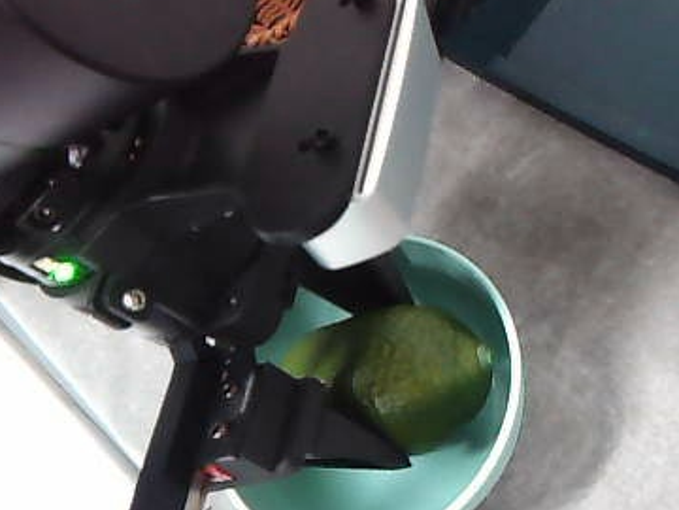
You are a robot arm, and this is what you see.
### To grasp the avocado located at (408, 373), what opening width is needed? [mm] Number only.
58

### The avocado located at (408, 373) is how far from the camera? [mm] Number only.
277

